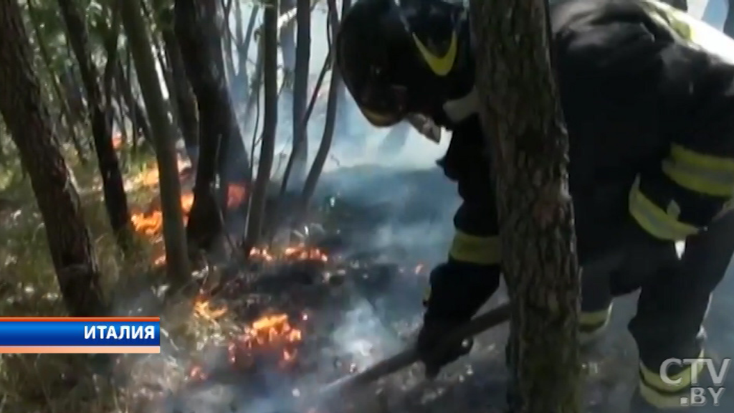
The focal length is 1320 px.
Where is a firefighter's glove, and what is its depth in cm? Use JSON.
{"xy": [452, 310], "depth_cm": 325.8}
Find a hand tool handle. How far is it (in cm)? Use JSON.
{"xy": [413, 354], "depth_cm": 326.6}
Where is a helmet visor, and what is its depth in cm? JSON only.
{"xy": [383, 105], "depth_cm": 286.5}
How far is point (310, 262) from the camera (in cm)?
370.8
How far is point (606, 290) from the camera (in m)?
3.08
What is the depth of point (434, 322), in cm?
326.2
